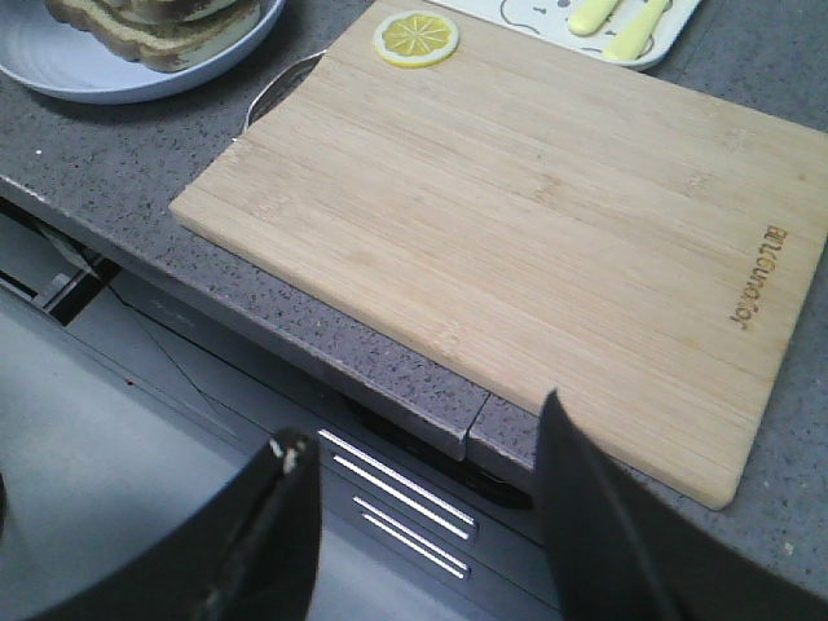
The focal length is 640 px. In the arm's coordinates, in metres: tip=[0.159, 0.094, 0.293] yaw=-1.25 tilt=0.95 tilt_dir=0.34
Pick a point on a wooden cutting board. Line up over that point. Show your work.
Wooden cutting board: pixel (550, 216)
Going straight down, the gripper lands at: (445, 610)
Offset right in the image ≈ 0.068 m
Offset up in the image ≈ 0.195 m
Image right, in the arm's axes = (cos(yaw), sin(yaw)) = (cos(-1.25), sin(-1.25)) = (0.315, -0.949)
Image up, in the arm's axes = (-sin(yaw), cos(yaw)) = (0.949, 0.315)
Move = offset right × image right + offset up × image up = 0.068 × (0.315, -0.949) + 0.195 × (0.949, 0.315) = (0.206, -0.003) m
Target = tip + move = (0.159, 0.094) + (0.206, -0.003) = (0.365, 0.091) m
Distance to move = √(0.206² + (-0.003)²) = 0.206 m
Lined up before moving (within 0.02 m)? 0.206 ≥ 0.02, so no
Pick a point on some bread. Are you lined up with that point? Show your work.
Bread: pixel (162, 45)
Going straight down, the gripper lands at: (445, 610)
Offset right in the image ≈ -0.176 m
Offset up in the image ≈ 0.351 m
Image right, in the arm's axes = (cos(yaw), sin(yaw)) = (cos(-1.25), sin(-1.25)) = (0.315, -0.949)
Image up, in the arm's axes = (-sin(yaw), cos(yaw)) = (0.949, 0.315)
Move = offset right × image right + offset up × image up = -0.176 × (0.315, -0.949) + 0.351 × (0.949, 0.315) = (0.278, 0.278) m
Target = tip + move = (0.159, 0.094) + (0.278, 0.278) = (0.437, 0.372) m
Distance to move = √(0.278² + 0.278²) = 0.393 m
Lined up (within 0.02 m)? 0.393 ≥ 0.02, so no
